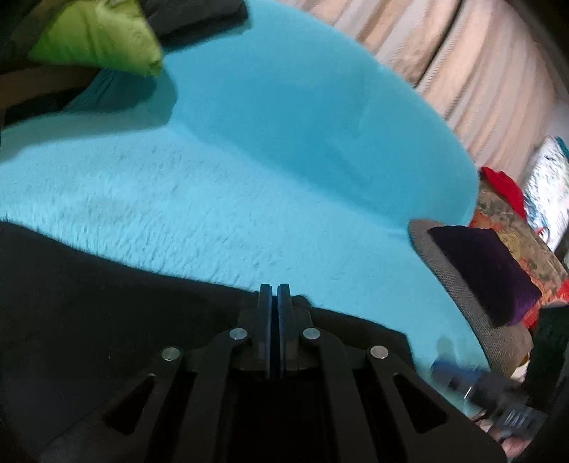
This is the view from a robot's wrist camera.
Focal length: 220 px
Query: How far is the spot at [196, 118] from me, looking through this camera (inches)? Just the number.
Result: 17.7
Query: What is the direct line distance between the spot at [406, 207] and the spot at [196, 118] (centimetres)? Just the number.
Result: 69.0
